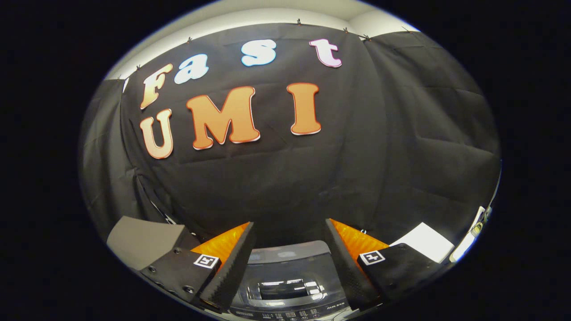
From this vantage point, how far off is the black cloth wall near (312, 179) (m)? 0.812 m.
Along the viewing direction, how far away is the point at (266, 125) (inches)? 27.1 in.
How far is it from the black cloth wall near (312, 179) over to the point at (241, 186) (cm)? 40.1 cm.
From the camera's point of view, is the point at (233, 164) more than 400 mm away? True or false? True.
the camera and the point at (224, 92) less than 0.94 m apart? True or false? True.
